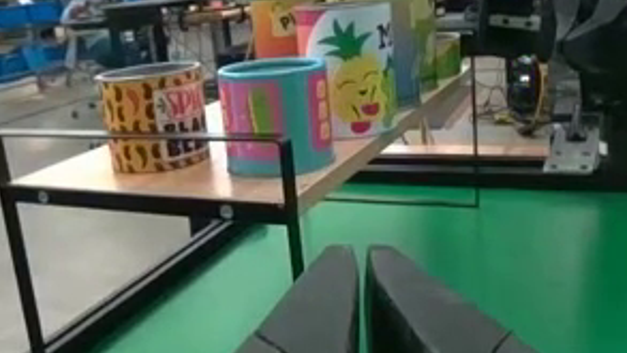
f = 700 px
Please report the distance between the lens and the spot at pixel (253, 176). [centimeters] about 37.5 cm
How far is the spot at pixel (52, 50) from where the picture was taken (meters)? about 5.588 m
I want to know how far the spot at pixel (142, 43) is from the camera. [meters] about 4.394 m
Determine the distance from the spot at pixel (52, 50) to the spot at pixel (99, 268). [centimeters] about 342.7 cm
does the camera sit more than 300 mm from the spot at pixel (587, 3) yes
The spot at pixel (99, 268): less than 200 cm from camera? no
